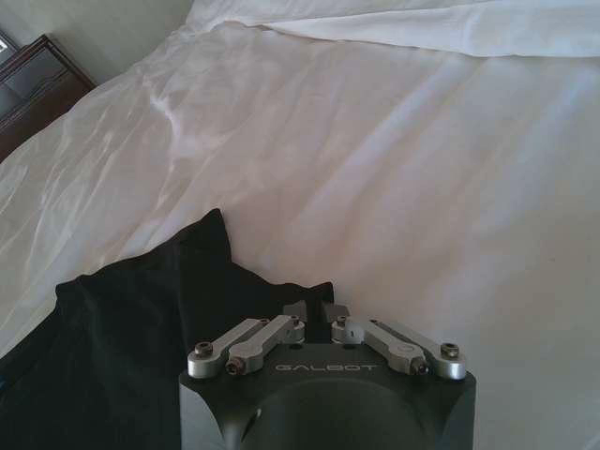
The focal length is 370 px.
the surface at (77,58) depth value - 279.8 cm.
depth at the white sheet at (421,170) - 23.9 cm.
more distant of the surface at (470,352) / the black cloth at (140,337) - The black cloth at (140,337).
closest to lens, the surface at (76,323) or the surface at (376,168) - The surface at (376,168).
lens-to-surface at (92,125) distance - 91.2 cm.
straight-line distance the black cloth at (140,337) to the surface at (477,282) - 23.5 cm.
